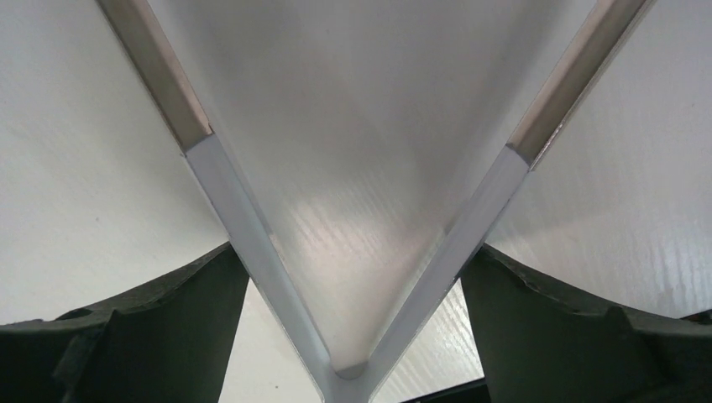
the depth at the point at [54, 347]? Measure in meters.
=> 0.051m
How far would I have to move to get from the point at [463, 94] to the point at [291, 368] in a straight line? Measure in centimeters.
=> 15.7cm
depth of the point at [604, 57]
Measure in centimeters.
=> 11.4cm
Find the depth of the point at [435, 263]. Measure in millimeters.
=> 153mm
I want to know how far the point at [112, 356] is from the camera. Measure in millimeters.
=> 63mm
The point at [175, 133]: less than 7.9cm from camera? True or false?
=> false
